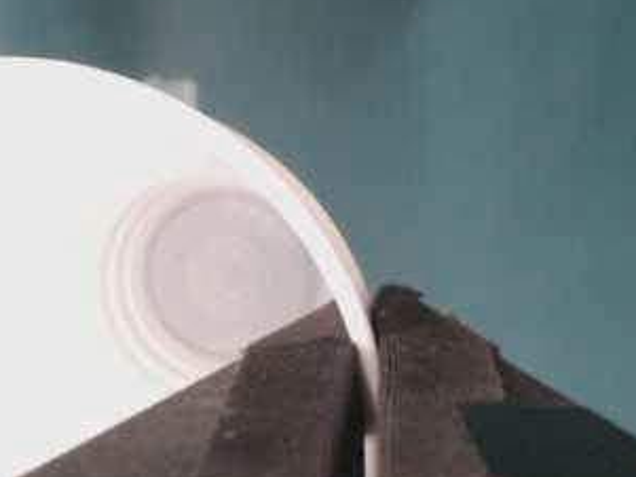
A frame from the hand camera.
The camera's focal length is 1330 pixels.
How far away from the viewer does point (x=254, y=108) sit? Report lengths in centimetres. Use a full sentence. From where the picture was taken, point (x=254, y=108) is about 30.3 centimetres away.
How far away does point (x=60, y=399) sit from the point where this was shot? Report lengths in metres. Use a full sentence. Point (x=60, y=399) lies at roughly 0.167 metres from the camera.
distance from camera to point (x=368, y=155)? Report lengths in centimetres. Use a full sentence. The z-distance from the camera to point (x=368, y=155) is 30.5 centimetres.
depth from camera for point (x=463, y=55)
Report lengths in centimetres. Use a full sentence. Point (x=463, y=55) appears at a camera distance of 29.9 centimetres.
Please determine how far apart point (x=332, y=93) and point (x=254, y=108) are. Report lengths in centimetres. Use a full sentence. Point (x=254, y=108) lies at a distance from point (x=332, y=93) of about 1.8 centimetres.
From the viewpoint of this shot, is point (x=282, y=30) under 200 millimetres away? no
